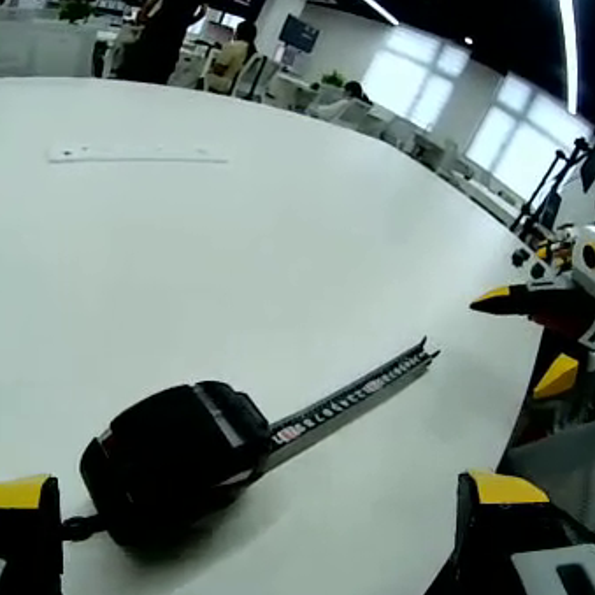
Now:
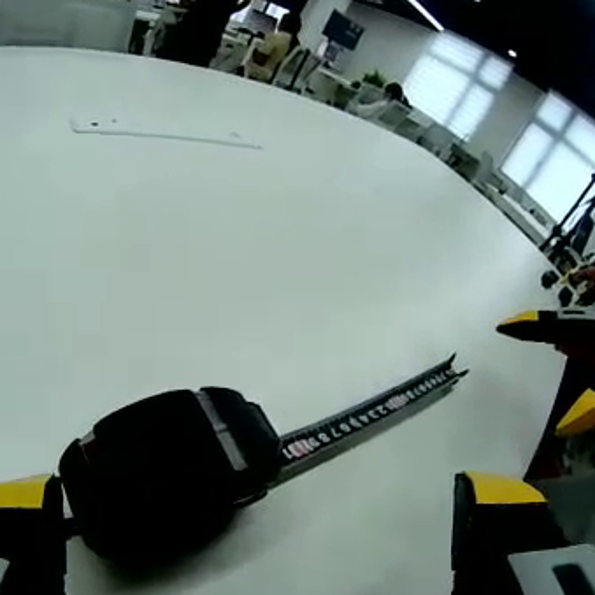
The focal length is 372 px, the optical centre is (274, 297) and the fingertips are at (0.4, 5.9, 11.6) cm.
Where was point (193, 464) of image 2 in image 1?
[198, 453]
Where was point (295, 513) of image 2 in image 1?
[283, 498]
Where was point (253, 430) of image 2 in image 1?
[246, 417]
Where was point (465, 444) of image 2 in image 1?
[445, 421]
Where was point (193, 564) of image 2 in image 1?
[197, 552]
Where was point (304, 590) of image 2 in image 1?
[301, 567]
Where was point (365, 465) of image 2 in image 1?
[349, 447]
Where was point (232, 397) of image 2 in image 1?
[223, 389]
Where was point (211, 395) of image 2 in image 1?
[205, 388]
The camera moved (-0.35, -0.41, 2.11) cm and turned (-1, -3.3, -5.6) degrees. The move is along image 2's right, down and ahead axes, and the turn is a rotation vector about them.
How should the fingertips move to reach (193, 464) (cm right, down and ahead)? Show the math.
Match in image 1: (198, 453)
Lens distortion: too large to triangulate
Depth ≈ 10.5 cm
Right of the camera ≈ -2.5 cm
Down from the camera ≈ 5.2 cm
From the fingertips = (right, down, depth) - fingertips = (-2.5, 5.2, 10.5) - (0.4, 5.9, 11.6) = (-2.9, -0.7, -1.1) cm
Would the fingertips close on that exact spot? maybe
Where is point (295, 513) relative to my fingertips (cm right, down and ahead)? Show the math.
Match in image 1: (283, 498)
Lens distortion: too large to triangulate
Depth ≈ 18.1 cm
Right of the camera ≈ 1.2 cm
Down from the camera ≈ 11.9 cm
From the fingertips = (right, down, depth) - fingertips = (1.2, 11.9, 18.1) - (0.4, 5.9, 11.6) = (0.8, 6.0, 6.5) cm
Would the fingertips close on that exact spot? no
